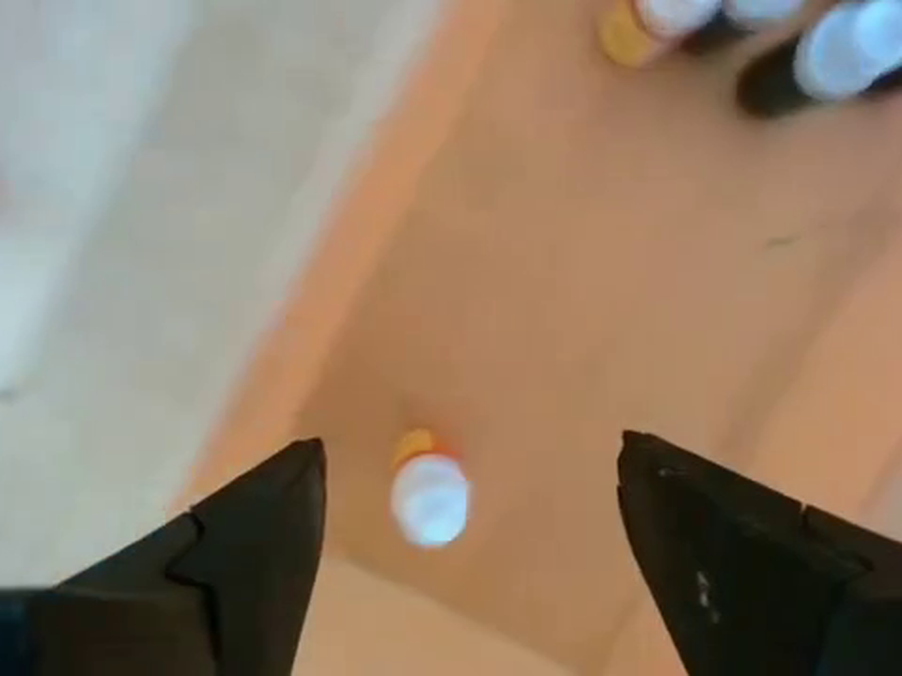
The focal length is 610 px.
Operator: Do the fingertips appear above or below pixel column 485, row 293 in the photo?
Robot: below
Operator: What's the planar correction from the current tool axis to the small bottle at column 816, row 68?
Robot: right by 0.075 m, up by 0.067 m
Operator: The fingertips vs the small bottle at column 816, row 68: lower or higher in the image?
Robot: lower
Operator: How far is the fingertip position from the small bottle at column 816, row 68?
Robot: about 0.109 m
